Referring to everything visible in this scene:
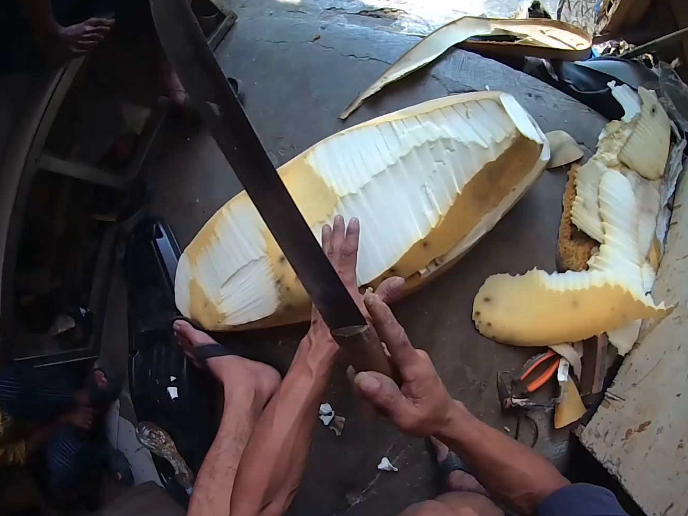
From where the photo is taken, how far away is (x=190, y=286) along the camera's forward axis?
0.571m

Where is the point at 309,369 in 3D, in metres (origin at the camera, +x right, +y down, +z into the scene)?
(-0.044, 0.138, 0.381)

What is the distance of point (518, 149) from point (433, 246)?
19.2cm

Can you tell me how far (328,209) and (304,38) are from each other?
51.1 cm

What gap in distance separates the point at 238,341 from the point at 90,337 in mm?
640

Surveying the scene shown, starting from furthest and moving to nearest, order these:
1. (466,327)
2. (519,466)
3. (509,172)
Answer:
(466,327)
(509,172)
(519,466)

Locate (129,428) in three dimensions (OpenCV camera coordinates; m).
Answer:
(-0.682, 0.517, 0.730)

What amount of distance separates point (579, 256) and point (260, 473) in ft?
1.931

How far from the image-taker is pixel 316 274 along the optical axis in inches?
8.64

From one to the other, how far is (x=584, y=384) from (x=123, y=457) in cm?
130.0

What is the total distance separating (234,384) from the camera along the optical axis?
512 millimetres

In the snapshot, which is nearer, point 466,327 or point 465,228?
point 465,228

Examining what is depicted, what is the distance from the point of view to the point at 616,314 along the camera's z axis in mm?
375

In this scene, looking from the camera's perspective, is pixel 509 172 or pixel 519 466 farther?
pixel 509 172

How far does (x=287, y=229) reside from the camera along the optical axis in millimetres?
199

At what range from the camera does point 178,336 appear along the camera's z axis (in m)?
0.566

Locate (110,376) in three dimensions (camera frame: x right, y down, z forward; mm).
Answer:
(-715, 343, 733)

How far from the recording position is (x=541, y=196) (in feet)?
1.628

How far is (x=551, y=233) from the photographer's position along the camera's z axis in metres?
0.482

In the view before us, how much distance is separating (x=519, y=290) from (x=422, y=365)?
1.063 ft

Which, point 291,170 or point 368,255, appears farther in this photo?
point 291,170

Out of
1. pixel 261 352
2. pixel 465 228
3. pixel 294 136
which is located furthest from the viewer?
pixel 294 136

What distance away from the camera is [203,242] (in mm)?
569
